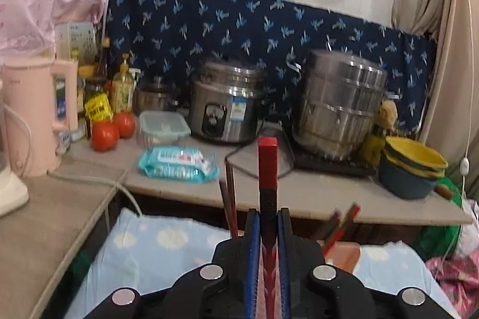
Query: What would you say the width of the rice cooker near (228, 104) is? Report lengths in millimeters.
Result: Best guess: 218 mm.
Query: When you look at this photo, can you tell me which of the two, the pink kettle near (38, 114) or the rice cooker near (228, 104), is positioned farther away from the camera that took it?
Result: The rice cooker sits farther back.
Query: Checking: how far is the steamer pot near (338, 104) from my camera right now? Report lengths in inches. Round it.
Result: Its depth is about 32 in.
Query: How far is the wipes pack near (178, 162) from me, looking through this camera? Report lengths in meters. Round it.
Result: Maybe 0.67 m.
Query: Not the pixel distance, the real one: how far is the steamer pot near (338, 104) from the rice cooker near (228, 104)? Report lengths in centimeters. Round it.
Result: 33 cm
